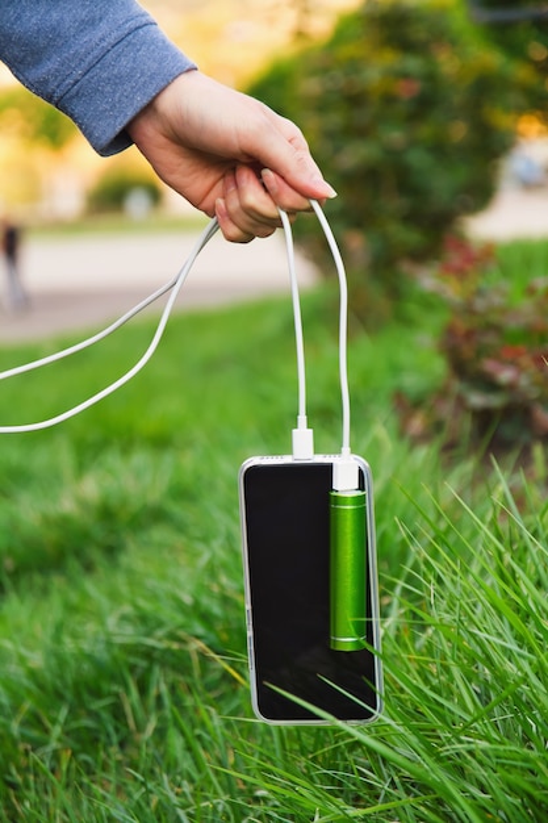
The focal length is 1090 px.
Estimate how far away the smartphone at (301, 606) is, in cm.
128.4
